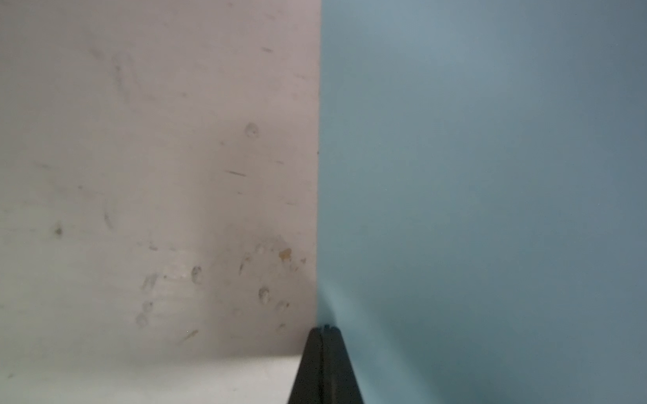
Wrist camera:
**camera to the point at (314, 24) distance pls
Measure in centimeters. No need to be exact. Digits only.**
7

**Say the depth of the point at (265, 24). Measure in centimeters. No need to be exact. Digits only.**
7

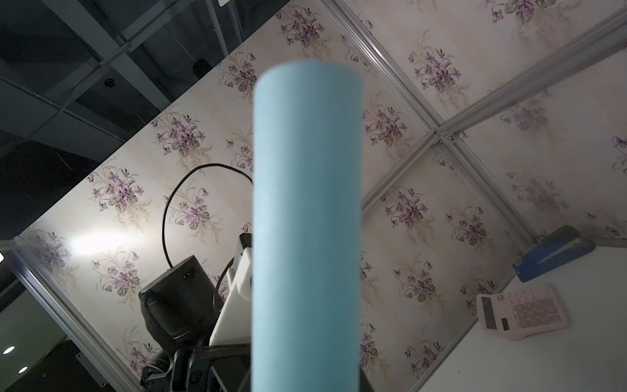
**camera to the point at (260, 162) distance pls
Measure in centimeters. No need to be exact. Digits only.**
6

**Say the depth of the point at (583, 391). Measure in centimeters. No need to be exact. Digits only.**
42

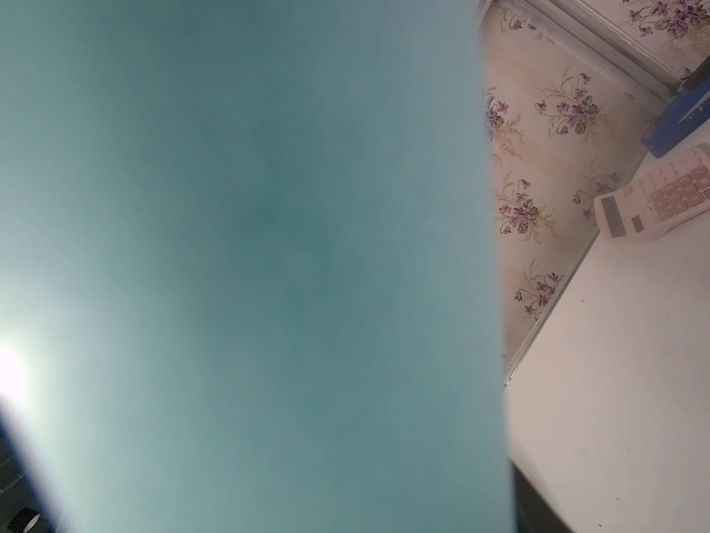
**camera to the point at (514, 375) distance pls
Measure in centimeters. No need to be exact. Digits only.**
59

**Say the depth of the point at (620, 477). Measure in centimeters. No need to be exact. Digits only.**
35

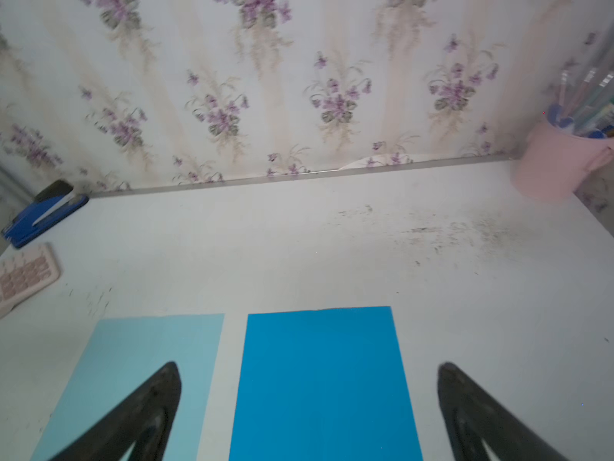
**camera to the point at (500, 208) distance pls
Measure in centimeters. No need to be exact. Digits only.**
46

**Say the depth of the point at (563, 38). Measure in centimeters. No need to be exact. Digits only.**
45

